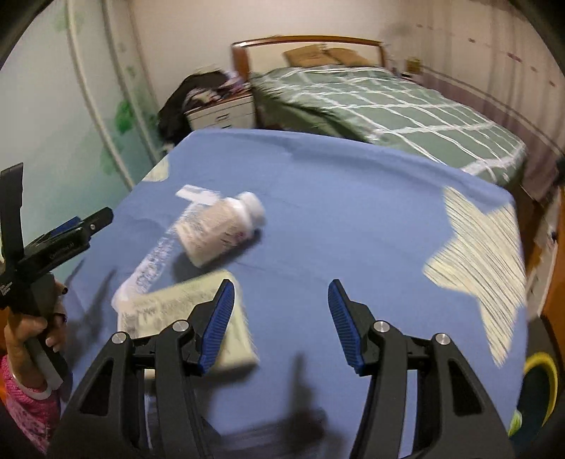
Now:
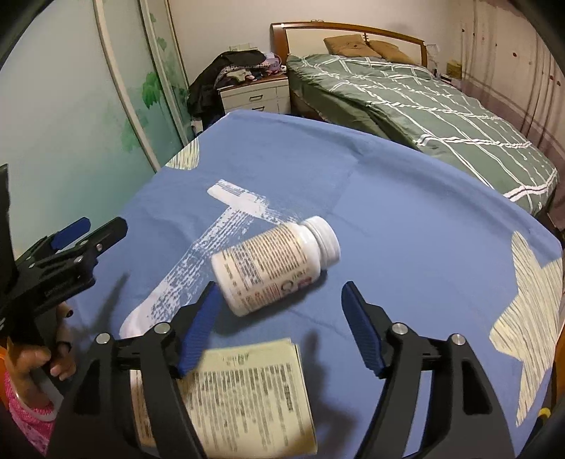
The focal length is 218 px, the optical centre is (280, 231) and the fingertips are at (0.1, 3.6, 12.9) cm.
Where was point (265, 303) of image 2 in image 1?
[214, 255]
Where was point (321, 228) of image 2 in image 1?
[250, 200]
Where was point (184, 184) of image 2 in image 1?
[158, 192]
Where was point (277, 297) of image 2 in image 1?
[222, 250]
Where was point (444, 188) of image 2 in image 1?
[368, 162]
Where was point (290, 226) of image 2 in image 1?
[226, 200]
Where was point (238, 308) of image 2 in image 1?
[196, 261]
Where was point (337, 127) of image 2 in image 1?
[279, 132]
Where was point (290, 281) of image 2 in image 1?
[228, 234]
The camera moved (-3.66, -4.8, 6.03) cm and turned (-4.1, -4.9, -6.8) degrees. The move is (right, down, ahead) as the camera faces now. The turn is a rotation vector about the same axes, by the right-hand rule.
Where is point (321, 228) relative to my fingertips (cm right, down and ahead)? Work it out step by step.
Match in image 1: (250, 200)
Lens distortion: small
Corrected for the turn = (250, 200) rotated by (4.1, 4.9, 6.8) degrees = (273, 182)
Disparity in x = 273 - 321 = -48 px
Pixels from centre = 273 - 280 = -7 px
Depth = (focal length * move right - pixels from centre * move ahead) / disparity = (218 * (-3.66) - (-7) * 6.03) / (-48) = (-797.88 - (-42.21)) / (-48) = -755.67 / (-48) = 15.7 cm
Right of the camera = (x - centre x) * depth / focal length = (321 - 280) * 15.7 / 218 = 3.0 cm
Down from the camera = (y - centre y) * depth / focal length = (228 - 231) * 15.7 / 218 = -0.2 cm
Offset = (right, down, depth) - fingertips = (3.0, -0.2, 15.7) - (0.1, 3.6, 12.9) = (2.9, -3.8, 2.8) cm
Between the fingers? no
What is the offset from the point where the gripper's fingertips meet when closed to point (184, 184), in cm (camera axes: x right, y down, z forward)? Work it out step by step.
Match in image 1: (158, 192)
Lens distortion: too large to triangulate
Depth ~ 26.6 cm
Right of the camera ~ -12.8 cm
Down from the camera ~ -6.3 cm
Offset = (right, down, depth) - fingertips = (-12.8, -6.3, 26.6) - (0.1, 3.6, 12.9) = (-12.9, -9.9, 13.7) cm
Between the fingers? no
